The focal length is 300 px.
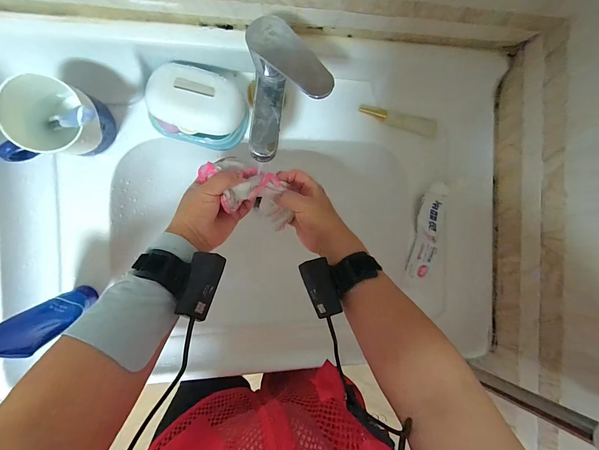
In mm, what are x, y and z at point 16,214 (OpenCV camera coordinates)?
(-369, -14, 389)

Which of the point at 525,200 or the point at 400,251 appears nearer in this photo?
the point at 525,200

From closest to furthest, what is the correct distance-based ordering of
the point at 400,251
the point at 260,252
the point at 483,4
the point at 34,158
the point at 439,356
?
the point at 439,356 < the point at 483,4 < the point at 34,158 < the point at 400,251 < the point at 260,252

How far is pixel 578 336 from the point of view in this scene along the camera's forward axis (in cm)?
37.8

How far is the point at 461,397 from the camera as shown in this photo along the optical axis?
288mm

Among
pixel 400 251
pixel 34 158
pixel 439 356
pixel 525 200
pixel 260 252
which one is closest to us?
pixel 439 356

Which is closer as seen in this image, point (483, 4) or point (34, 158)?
point (483, 4)

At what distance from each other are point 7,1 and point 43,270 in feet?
1.067

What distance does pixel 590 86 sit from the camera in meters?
0.359

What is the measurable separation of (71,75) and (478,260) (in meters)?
0.661

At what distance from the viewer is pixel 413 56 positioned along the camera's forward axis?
1.484 feet

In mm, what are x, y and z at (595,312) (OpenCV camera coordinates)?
(346, 101, 360)

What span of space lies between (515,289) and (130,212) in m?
0.604

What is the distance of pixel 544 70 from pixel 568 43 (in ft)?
0.120

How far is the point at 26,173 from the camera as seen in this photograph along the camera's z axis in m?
0.394

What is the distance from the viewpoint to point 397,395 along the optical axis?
31.9 centimetres

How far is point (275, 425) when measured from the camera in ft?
1.138

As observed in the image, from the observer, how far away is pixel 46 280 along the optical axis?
416mm

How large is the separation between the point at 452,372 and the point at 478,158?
34.9 centimetres

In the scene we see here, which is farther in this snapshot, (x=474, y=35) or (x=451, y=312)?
(x=451, y=312)

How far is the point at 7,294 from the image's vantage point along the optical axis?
1.270ft

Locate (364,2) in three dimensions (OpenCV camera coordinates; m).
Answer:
(0.074, -0.253, 0.336)

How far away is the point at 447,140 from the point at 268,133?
1.090ft
